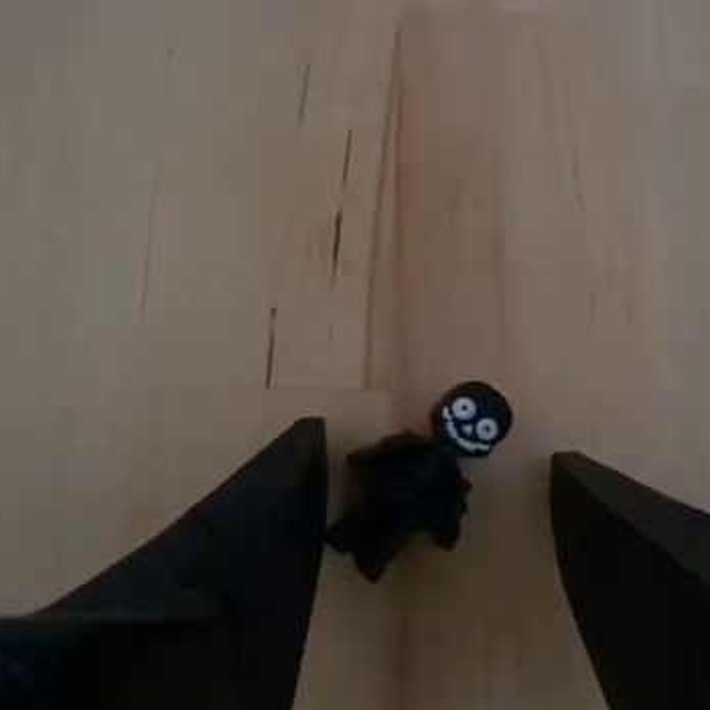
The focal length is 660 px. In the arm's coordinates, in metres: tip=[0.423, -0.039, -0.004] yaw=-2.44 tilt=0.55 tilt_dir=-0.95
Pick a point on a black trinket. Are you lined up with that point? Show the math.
Black trinket: at (422, 487)
Where the gripper would land: (457, 485)
Offset right in the picture ≈ -0.007 m
Offset up in the picture ≈ -0.001 m
Picture right, in the arm's axes = (cos(yaw), sin(yaw)) = (cos(-2.44), sin(-2.44)) = (-0.764, -0.645)
Picture up, in the arm's axes = (-sin(yaw), cos(yaw)) = (0.645, -0.764)
Move = offset right × picture right + offset up × picture up = -0.007 × (-0.764, -0.645) + (-0.001) × (0.645, -0.764) = (0.005, 0.005) m
New position = tip + move = (0.423, -0.039) + (0.005, 0.005) = (0.428, -0.034) m
Distance to move = √(0.005² + 0.005²) = 0.007 m
Lined up (within 0.02 m)? 0.007 < 0.02, so yes
